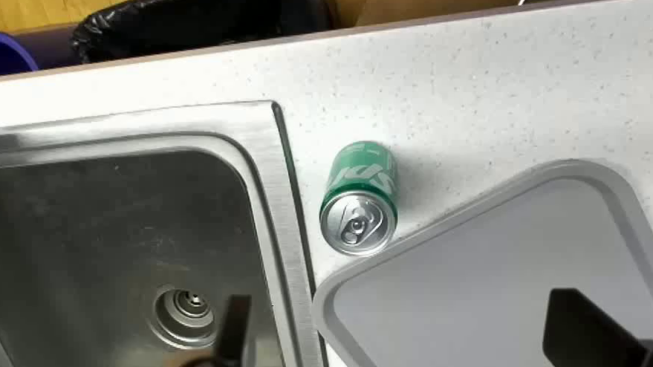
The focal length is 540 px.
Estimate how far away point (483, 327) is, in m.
0.54
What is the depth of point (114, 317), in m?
0.80
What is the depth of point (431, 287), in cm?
52.5
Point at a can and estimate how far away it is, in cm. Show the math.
Location: (357, 207)
Edges: (324, 196), (396, 199)
Size in pixels = √((396 − 324)² + (199 − 196)²) = 72 px
True size ≈ 5.1 cm
Depth = focal length × true size / size in pixels = 540 × 5.1 / 72 = 38.2 cm
